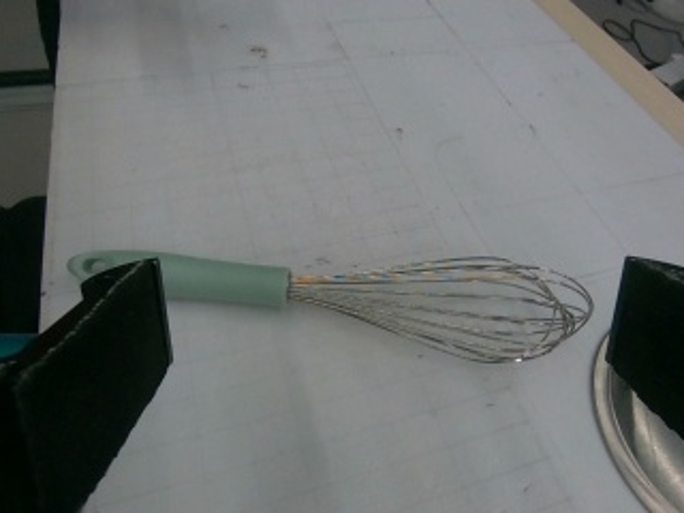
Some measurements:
[INFO] depth reading for the whisk at (355, 291): 0.281 meters.
[INFO] lens-to-surface at (449, 197) distance: 0.336 meters.
[INFO] depth order the surface at (362, 206) vs the surface at (593, 50) - farther: The surface at (593, 50).
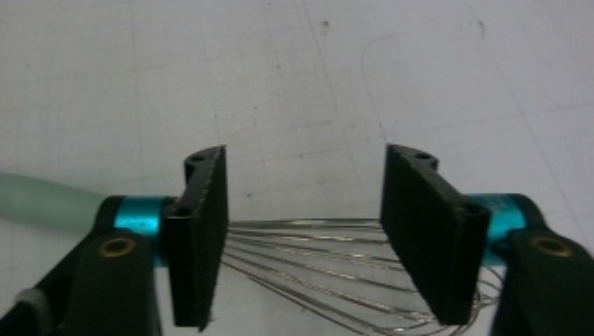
[INFO] depth reading for the surface at (190, 309): 0.075 meters.
[INFO] lens-to-surface at (499, 74) distance: 0.283 meters.
[INFO] depth order the surface at (26, 308) vs the surface at (499, 20) - farther: The surface at (499, 20).
